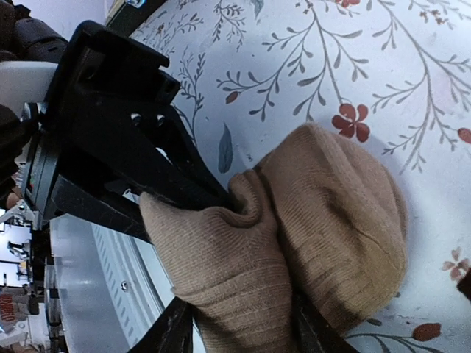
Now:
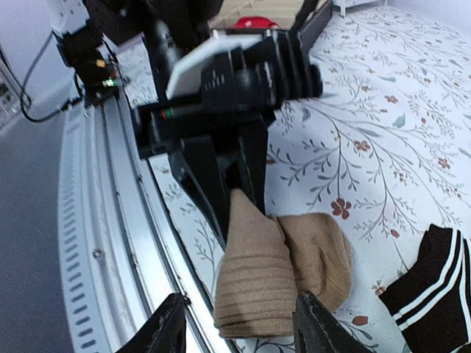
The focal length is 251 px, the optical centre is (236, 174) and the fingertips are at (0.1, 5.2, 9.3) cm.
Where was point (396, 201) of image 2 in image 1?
[447, 65]
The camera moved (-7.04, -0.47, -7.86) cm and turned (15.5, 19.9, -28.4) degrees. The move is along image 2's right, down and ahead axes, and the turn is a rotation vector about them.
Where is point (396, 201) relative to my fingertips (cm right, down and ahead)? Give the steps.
Same point in image 1: (447, 65)
Lens distortion: too large to triangulate
Estimated depth ≈ 17.6 cm
Right of the camera ≈ 13.0 cm
Down from the camera ≈ 2.2 cm
From the fingertips = (right, down, depth) - fingertips = (13.0, 2.2, 17.6) - (0.1, 5.2, 9.3) = (12.9, -3.0, 8.3) cm
Between the fingers? no
